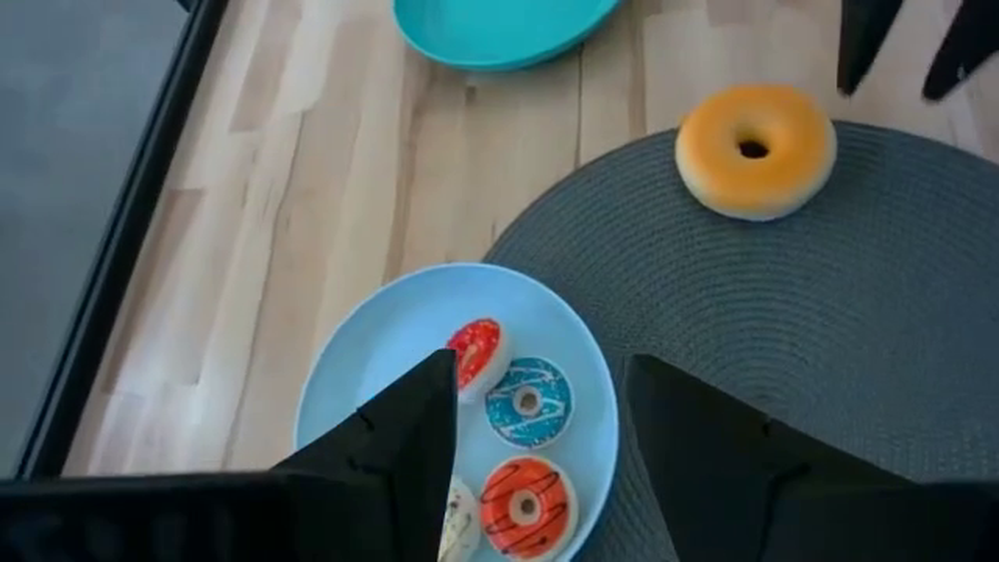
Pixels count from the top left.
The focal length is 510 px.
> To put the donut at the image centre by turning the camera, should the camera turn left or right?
right
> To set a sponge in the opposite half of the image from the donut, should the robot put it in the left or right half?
left
